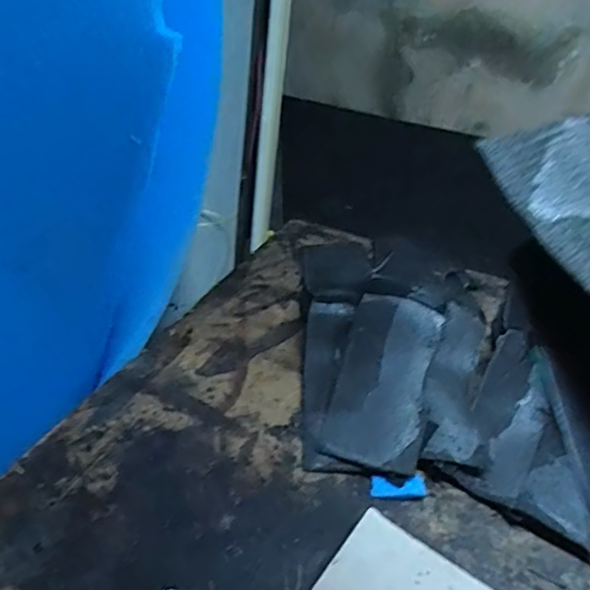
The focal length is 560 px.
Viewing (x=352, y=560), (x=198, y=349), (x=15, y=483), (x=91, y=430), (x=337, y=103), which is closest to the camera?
(x=352, y=560)

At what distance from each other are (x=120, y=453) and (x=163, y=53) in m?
0.34

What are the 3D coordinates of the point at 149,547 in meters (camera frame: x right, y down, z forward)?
(-0.111, 0.192, 0.428)

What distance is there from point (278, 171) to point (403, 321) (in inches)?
12.68

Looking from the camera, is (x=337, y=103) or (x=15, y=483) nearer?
(x=15, y=483)

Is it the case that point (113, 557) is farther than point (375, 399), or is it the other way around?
point (375, 399)

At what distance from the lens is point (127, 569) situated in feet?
1.37

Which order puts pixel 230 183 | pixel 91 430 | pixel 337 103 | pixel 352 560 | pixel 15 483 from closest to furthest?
1. pixel 352 560
2. pixel 15 483
3. pixel 91 430
4. pixel 230 183
5. pixel 337 103

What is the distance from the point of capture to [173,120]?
0.50m

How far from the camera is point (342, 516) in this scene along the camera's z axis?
0.45 m

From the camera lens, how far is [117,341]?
0.63 m

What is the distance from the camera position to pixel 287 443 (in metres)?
0.51

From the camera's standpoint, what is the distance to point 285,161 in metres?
0.77

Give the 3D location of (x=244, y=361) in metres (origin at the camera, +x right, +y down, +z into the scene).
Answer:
(-0.053, 0.070, 0.592)

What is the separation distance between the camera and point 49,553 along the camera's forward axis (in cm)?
42.5

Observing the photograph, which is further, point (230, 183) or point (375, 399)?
point (230, 183)

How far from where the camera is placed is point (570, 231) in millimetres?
199

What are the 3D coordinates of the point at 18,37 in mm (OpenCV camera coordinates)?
(-218, -203, 444)

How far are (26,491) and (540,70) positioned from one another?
65.6 centimetres

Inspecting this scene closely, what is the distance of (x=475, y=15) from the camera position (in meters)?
0.62

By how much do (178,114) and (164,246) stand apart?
14.3cm

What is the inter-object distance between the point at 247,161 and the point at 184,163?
7.53 inches

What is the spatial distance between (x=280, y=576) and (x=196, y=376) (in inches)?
8.78
